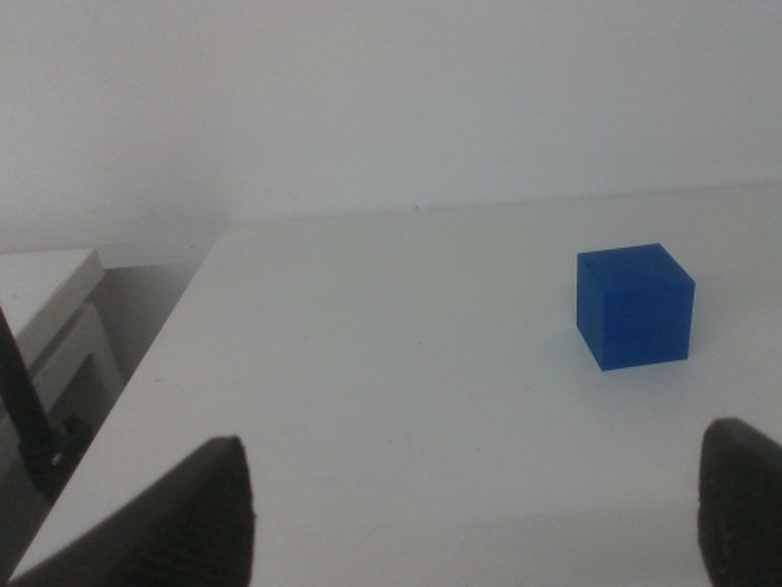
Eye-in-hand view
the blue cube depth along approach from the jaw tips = 27 centimetres
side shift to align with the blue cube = Right 9 centimetres
